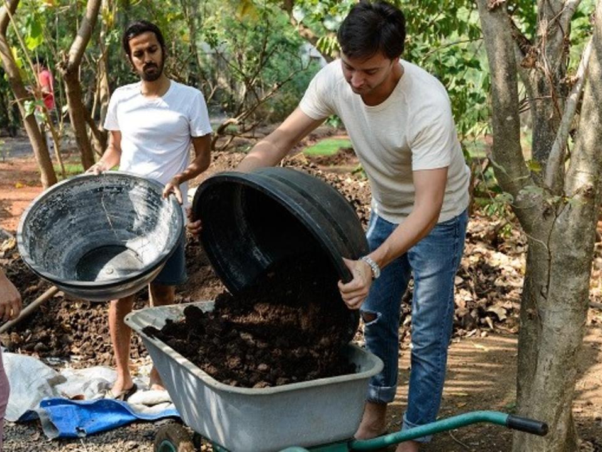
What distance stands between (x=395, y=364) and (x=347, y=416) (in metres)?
0.94

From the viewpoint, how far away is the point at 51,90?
7992 millimetres

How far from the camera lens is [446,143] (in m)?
2.99

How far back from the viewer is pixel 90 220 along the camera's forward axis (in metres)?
4.06

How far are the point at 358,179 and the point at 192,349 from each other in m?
6.27

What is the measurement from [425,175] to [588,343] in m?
3.02

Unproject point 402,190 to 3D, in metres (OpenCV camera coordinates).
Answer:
(0.36, -0.13, 3.37)

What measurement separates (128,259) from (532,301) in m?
1.80

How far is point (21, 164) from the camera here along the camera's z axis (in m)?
13.6

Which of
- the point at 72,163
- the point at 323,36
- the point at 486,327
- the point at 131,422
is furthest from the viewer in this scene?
the point at 72,163

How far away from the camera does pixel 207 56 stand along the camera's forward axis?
52.1 feet

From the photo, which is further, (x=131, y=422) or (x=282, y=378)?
(x=131, y=422)

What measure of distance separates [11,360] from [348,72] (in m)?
2.42

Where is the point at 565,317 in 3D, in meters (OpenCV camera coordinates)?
(0.81, 0.28, 2.89)

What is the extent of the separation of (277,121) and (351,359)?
13545 millimetres

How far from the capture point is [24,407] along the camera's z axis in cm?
419

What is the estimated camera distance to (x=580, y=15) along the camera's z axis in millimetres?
7120

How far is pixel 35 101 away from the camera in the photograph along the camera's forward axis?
5.52m

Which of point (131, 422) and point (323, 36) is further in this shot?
point (323, 36)

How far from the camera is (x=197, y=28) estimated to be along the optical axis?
11957mm

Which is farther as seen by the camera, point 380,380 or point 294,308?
point 380,380

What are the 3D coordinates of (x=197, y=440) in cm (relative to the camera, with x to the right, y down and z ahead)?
(-37, 77, 335)

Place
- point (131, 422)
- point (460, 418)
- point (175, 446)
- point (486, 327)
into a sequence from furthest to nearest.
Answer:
point (486, 327), point (131, 422), point (175, 446), point (460, 418)
